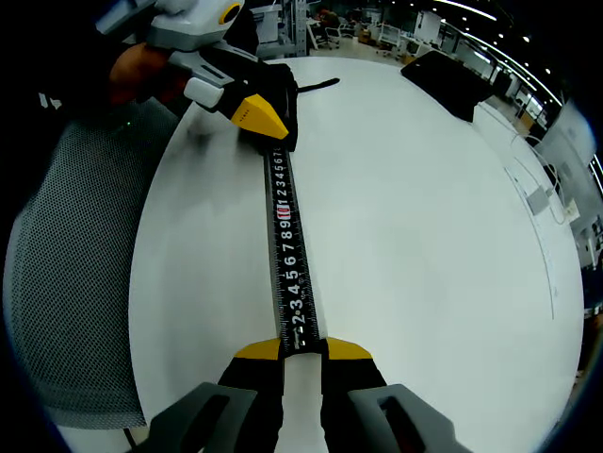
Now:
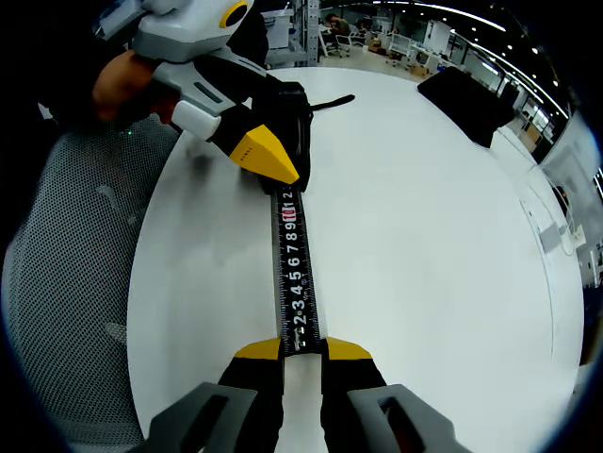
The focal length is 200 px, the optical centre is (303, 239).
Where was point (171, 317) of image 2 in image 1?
[172, 270]
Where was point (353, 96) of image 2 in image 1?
[338, 79]
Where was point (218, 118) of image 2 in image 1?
[221, 89]
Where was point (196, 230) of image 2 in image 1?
[198, 192]
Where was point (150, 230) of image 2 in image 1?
[154, 198]
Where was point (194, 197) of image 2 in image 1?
[196, 167]
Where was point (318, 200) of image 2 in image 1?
[307, 161]
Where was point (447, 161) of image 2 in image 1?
[427, 132]
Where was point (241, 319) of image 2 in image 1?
[238, 262]
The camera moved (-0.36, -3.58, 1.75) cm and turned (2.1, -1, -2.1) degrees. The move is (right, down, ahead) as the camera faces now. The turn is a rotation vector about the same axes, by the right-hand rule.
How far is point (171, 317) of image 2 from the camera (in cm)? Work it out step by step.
Same point in image 1: (172, 270)
Lens distortion: too large to triangulate
Depth ≈ 12.8 cm
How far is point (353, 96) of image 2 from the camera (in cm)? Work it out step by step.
Same point in image 1: (338, 79)
Lens distortion: too large to triangulate
Depth ≈ 26.1 cm
